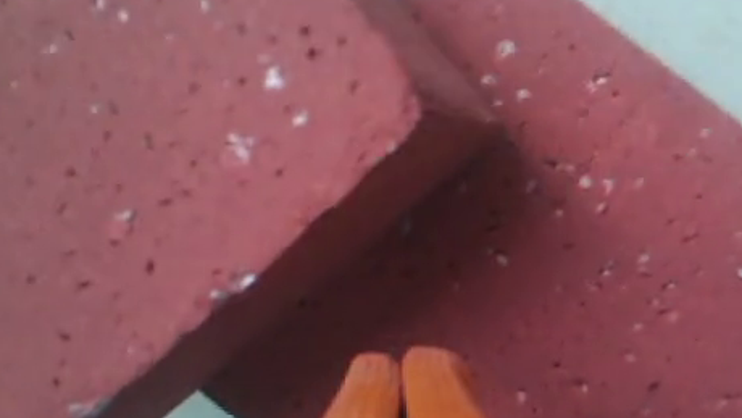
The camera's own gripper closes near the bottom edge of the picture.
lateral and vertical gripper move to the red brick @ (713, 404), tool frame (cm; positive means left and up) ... [-6.5, -2.7]
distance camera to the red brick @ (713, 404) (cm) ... 16.7
